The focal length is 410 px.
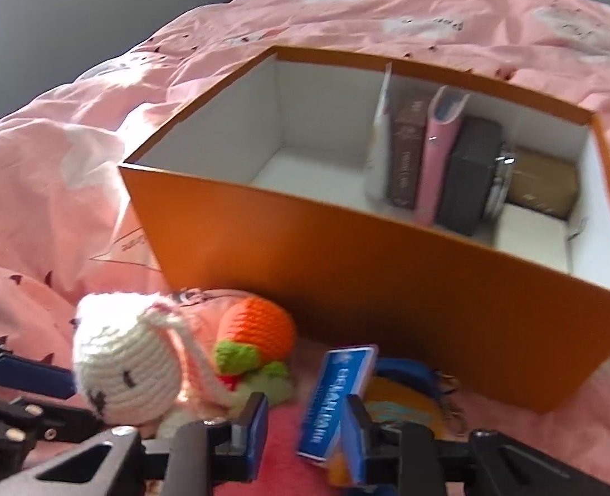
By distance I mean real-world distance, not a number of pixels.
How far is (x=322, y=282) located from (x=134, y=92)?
0.418 metres

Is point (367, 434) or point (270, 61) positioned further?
point (270, 61)

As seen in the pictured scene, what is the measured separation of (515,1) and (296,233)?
32.58 inches

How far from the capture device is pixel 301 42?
57.9 cm

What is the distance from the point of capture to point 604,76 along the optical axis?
53.2 centimetres

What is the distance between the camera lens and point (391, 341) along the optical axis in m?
0.242

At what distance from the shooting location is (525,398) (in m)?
0.223

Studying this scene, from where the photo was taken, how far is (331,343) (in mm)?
273

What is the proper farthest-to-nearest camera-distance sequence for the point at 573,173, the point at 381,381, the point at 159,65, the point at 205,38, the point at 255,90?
the point at 205,38
the point at 159,65
the point at 255,90
the point at 573,173
the point at 381,381

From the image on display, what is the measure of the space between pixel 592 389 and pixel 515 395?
63mm

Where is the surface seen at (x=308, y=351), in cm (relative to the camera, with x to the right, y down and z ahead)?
(0.3, 6.9, 27.3)

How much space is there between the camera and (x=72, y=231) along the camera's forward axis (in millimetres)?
325

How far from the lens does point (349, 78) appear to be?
362 millimetres

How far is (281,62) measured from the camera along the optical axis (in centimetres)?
37.6

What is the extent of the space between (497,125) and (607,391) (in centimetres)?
23.1

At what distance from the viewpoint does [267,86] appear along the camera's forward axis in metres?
0.382

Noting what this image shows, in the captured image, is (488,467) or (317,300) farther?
(317,300)

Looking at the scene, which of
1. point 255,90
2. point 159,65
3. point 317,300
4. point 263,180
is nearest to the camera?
point 317,300

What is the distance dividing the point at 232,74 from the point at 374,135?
12.7cm

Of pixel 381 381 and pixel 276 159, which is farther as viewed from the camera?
pixel 276 159

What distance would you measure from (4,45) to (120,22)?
0.570m

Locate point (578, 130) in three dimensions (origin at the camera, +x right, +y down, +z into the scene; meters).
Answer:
(0.231, -0.109, 0.292)

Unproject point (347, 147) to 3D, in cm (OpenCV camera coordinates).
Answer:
(4.3, -10.4, 42.0)
